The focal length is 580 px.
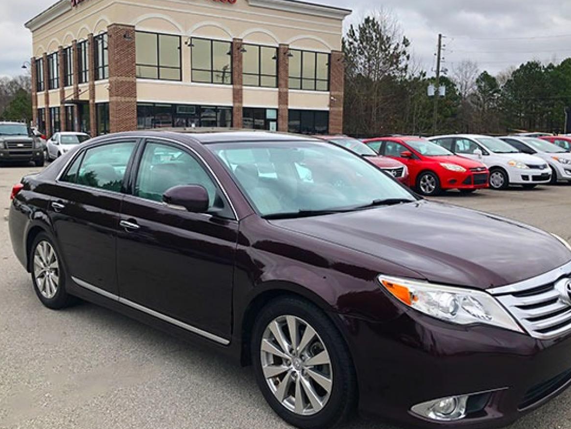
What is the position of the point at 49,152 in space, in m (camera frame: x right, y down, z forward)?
(-10.42, -2.75, 25.55)

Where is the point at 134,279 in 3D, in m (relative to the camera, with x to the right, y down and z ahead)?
(-1.08, 0.46, 4.15)

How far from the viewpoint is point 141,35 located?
32.5 metres

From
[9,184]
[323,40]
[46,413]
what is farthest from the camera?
[323,40]

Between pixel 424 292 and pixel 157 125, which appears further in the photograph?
pixel 157 125

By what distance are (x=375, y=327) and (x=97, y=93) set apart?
3462cm

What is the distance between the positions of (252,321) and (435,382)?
116 centimetres

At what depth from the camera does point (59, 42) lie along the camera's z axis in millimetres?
40355

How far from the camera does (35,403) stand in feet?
11.4

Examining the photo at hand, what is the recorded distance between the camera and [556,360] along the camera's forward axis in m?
2.82

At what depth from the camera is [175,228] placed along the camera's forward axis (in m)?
3.82

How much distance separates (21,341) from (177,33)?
31.7 metres

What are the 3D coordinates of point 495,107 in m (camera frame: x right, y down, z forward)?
(23.99, -12.19, 65.77)

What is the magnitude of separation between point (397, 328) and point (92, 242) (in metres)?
2.74

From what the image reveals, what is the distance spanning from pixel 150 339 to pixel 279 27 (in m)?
35.5

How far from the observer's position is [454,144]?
55.0 ft

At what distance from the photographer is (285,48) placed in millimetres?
37853

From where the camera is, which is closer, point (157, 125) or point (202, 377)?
point (202, 377)

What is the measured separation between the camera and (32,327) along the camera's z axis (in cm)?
474

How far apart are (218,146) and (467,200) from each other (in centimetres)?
1044

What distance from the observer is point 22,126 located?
959 inches

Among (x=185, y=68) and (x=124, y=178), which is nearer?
(x=124, y=178)

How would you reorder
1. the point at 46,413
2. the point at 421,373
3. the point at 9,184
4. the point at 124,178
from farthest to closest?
the point at 9,184 > the point at 124,178 > the point at 46,413 > the point at 421,373
